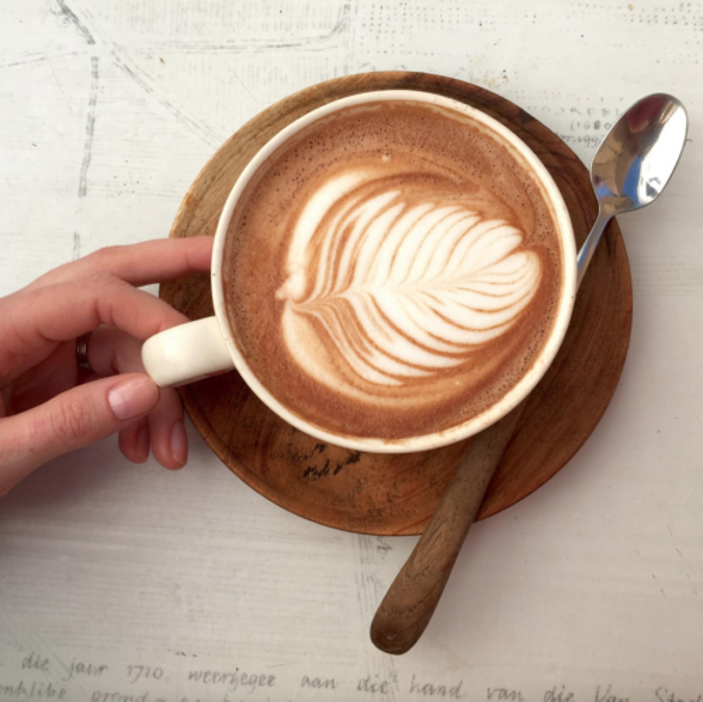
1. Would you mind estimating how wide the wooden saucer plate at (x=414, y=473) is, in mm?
around 144 millimetres
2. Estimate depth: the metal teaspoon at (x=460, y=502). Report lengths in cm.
around 26.7 centimetres
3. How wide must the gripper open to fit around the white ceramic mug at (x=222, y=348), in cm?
around 9.4 centimetres
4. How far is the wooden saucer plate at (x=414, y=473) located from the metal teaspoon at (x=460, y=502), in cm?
around 2.0 centimetres
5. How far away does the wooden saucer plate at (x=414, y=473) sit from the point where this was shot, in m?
around 0.280 metres
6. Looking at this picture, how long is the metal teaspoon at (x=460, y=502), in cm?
around 18.8 centimetres
